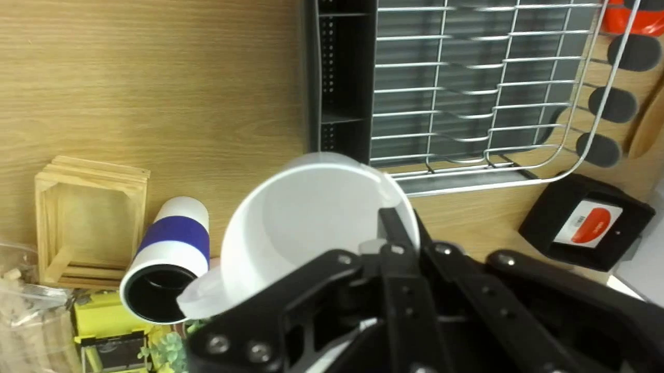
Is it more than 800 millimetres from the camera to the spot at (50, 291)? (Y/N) N
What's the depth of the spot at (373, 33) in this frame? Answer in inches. 13.6
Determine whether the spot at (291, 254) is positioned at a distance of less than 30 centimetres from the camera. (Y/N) Y
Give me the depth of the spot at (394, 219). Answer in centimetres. 15.5
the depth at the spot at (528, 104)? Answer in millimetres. 533
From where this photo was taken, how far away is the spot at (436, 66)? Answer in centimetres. 48.3
